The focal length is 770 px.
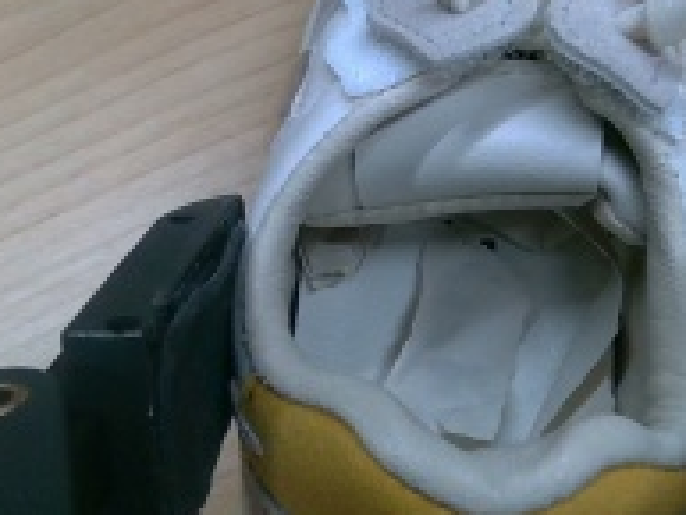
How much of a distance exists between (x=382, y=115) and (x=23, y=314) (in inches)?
4.04

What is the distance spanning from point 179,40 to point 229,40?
0.039 feet

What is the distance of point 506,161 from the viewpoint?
0.292 ft

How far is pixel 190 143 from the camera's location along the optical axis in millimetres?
173

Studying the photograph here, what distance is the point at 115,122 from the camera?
0.176 m

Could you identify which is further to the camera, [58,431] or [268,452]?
[268,452]

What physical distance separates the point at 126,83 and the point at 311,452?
12.5cm

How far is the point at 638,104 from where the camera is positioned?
0.276 feet

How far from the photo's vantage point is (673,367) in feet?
0.277

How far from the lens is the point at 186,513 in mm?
78

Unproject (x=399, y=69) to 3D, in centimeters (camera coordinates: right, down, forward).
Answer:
(0.7, -2.2, 9.0)

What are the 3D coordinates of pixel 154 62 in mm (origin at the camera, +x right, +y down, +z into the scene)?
(-44, -46, 181)

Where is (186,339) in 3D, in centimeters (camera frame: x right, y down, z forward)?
(-1.5, 0.8, 7.7)

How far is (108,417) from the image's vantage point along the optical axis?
7.1cm

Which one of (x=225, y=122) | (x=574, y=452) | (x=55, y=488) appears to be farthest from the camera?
(x=225, y=122)

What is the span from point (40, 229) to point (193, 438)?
103mm

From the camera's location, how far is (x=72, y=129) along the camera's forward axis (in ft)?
0.576

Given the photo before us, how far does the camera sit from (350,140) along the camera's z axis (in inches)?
3.57

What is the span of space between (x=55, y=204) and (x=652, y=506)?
0.445ft

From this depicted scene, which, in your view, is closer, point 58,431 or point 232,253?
point 58,431

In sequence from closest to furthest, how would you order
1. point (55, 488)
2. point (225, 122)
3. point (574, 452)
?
point (55, 488), point (574, 452), point (225, 122)

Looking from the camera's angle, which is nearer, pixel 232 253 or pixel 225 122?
pixel 232 253

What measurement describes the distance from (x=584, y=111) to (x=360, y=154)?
2.7cm
